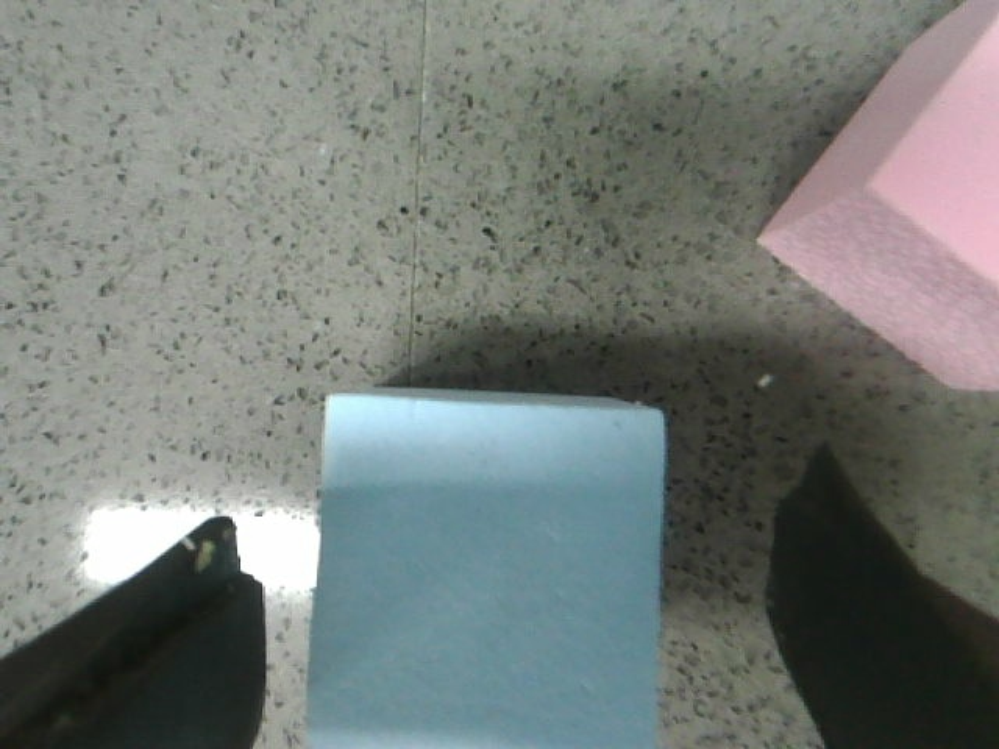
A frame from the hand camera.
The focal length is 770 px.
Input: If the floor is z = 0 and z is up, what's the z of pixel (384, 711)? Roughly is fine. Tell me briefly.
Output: Its height is 6 centimetres.
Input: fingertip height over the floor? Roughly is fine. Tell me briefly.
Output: The drop is 7 centimetres.
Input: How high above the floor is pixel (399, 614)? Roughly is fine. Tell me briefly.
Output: It's 6 centimetres up.
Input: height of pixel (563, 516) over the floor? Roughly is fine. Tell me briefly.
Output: Its height is 6 centimetres.
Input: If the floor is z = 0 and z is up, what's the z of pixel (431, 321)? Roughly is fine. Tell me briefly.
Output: Its height is 0 centimetres.
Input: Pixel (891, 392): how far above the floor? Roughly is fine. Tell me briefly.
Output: It's 0 centimetres up.
